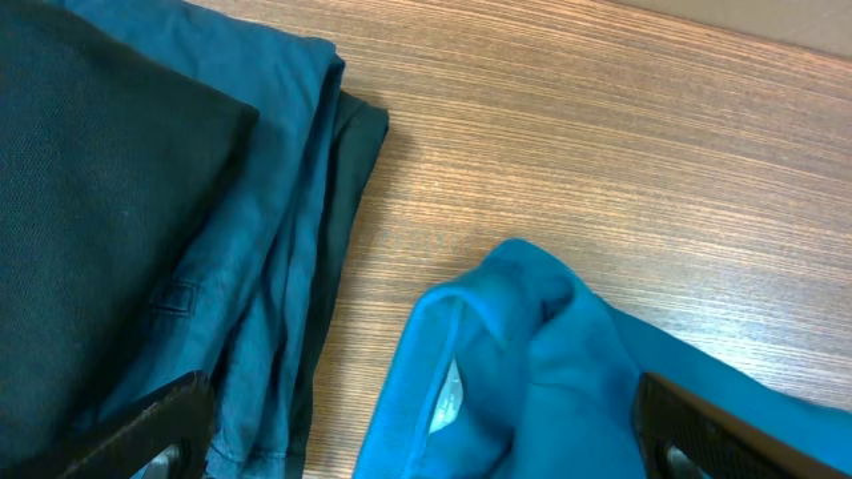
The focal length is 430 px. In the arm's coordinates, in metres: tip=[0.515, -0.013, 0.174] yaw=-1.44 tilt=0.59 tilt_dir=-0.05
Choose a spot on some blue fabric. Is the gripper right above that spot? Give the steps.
Blue fabric: at (551, 353)
Spot straight below the gripper: (389, 327)
Offset right in the picture ≈ 0.094 m
Offset up in the picture ≈ -0.012 m
Picture right, in the arm's axes = (cos(yaw), sin(yaw)) = (cos(-1.44), sin(-1.44)) = (0.130, -0.991)
Picture up, in the arm's axes = (-sin(yaw), cos(yaw)) = (0.991, 0.130)
Move = offset right × picture right + offset up × picture up = 0.094 × (0.130, -0.991) + (-0.012) × (0.991, 0.130) = (0.000, -0.095) m
Target = tip + move = (0.515, -0.013) + (0.000, -0.095) = (0.515, -0.108) m
Length of the move = √(0.000² + (-0.095)²) = 0.095 m
Lined up (within 0.02 m)? 0.095 ≥ 0.02, so no
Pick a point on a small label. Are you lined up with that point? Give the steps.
Small label: at (447, 405)
Spot straight below the gripper: (389, 327)
Offset right in the picture ≈ 0.033 m
Offset up in the picture ≈ -0.042 m
Picture right, in the arm's axes = (cos(yaw), sin(yaw)) = (cos(-1.44), sin(-1.44)) = (0.130, -0.991)
Picture up, in the arm's axes = (-sin(yaw), cos(yaw)) = (0.991, 0.130)
Move = offset right × picture right + offset up × picture up = 0.033 × (0.130, -0.991) + (-0.042) × (0.991, 0.130) = (-0.037, -0.038) m
Target = tip + move = (0.515, -0.013) + (-0.037, -0.038) = (0.478, -0.051) m
Length of the move = √((-0.037)² + (-0.038)²) = 0.053 m
Lined up (within 0.02 m)? 0.053 ≥ 0.02, so no
